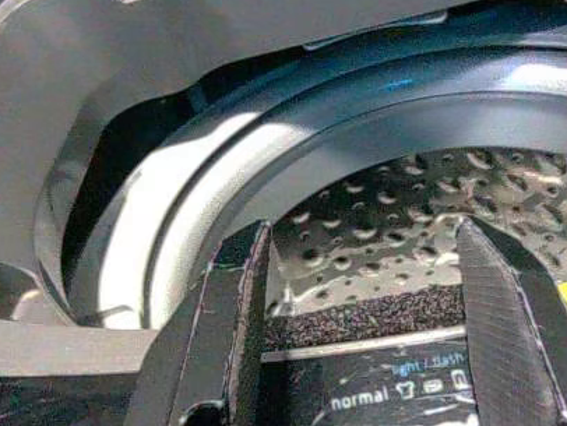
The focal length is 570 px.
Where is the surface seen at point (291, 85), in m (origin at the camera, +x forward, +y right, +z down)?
(0.426, 0.006, -0.098)

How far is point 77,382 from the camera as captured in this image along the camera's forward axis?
0.121 m

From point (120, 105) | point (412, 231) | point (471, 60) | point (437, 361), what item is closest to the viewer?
point (437, 361)

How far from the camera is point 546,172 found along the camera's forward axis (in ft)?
1.503

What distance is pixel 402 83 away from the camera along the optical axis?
433mm

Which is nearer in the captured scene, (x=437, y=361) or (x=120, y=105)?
(x=437, y=361)

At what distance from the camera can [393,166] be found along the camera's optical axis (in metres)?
0.512

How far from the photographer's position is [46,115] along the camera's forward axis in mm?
296

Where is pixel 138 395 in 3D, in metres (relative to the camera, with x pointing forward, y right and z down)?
(0.071, -0.018, 0.022)

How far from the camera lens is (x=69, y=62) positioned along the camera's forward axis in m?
0.317

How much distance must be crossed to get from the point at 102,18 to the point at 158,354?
29.4 centimetres

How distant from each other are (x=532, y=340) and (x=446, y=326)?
0.129 feet

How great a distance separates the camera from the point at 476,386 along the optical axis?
9.6 cm

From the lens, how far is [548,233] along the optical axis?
475 millimetres

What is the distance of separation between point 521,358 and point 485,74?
0.386m

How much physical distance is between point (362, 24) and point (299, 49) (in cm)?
6.2

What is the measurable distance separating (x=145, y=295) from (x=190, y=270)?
2.02 inches

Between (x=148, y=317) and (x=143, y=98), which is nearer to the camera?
(x=148, y=317)

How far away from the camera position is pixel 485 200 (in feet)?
1.660

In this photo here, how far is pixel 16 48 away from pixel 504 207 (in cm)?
40.4

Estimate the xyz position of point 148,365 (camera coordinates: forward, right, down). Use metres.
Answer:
(0.075, -0.017, 0.019)

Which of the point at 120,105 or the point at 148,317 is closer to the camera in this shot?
the point at 148,317

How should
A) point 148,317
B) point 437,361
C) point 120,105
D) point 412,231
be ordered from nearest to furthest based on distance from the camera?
point 437,361
point 148,317
point 120,105
point 412,231
